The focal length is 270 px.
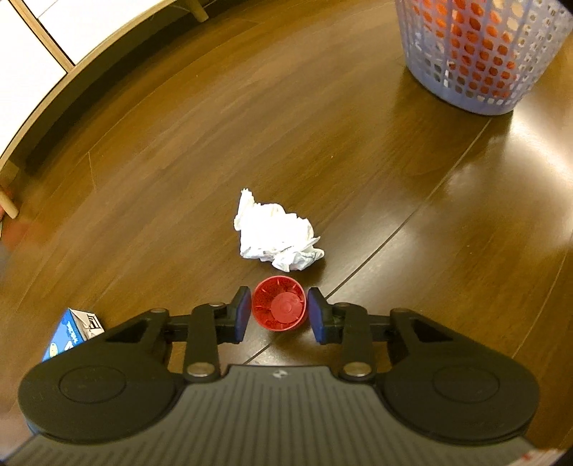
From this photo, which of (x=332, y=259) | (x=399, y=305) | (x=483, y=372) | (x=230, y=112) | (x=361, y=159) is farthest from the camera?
(x=230, y=112)

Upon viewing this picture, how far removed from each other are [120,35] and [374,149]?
0.504 m

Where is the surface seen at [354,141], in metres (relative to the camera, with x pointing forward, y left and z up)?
(0.230, -0.066, 0.082)

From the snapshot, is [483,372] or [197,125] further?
[197,125]

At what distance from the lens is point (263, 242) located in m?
0.179

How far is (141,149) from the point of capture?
12.10 inches

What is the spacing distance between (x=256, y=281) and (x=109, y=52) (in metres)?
0.808

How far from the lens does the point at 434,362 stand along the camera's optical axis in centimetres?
5.7

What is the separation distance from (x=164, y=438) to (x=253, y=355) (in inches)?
5.75

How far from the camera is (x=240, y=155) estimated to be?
254 millimetres

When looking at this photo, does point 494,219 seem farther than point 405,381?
Yes

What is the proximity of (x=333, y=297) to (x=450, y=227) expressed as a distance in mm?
107

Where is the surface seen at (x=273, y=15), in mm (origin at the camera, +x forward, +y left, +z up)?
(420, 20, 444)

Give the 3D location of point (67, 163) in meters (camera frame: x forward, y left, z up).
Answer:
(0.377, 0.416, 0.128)

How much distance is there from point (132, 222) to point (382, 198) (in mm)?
248

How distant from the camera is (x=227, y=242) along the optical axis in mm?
216

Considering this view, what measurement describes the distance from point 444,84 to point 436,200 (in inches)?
5.15

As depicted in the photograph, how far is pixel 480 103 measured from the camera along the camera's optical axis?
0.196 metres

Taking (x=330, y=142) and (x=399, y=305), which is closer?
(x=399, y=305)

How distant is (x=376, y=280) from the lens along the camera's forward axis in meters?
0.175

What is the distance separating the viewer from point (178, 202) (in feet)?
0.814

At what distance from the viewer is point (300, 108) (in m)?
0.264

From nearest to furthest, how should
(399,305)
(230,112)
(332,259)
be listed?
1. (399,305)
2. (332,259)
3. (230,112)
